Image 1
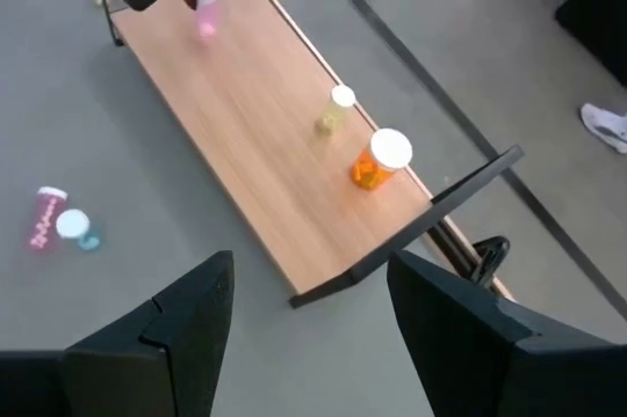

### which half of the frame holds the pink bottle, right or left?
left

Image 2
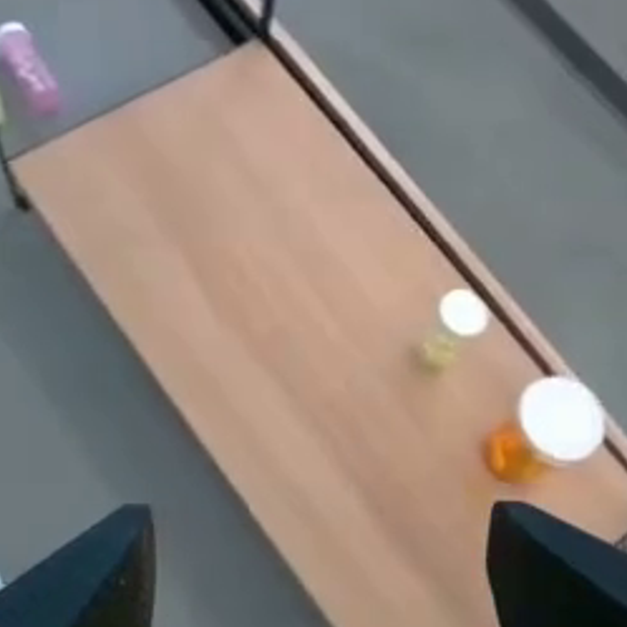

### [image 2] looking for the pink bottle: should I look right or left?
left

